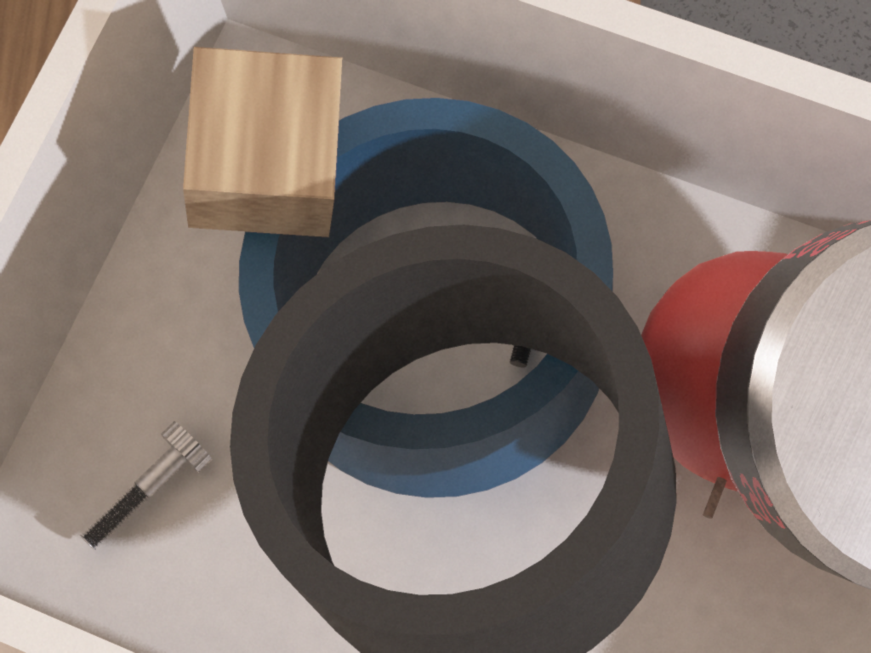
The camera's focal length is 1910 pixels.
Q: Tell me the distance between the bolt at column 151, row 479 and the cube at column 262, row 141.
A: approximately 10.5 centimeters
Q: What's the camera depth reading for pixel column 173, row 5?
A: approximately 51.5 centimeters
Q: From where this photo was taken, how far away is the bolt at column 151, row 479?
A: approximately 50.2 centimeters
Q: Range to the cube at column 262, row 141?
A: approximately 45.0 centimeters
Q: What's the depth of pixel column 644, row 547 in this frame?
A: approximately 41.1 centimeters
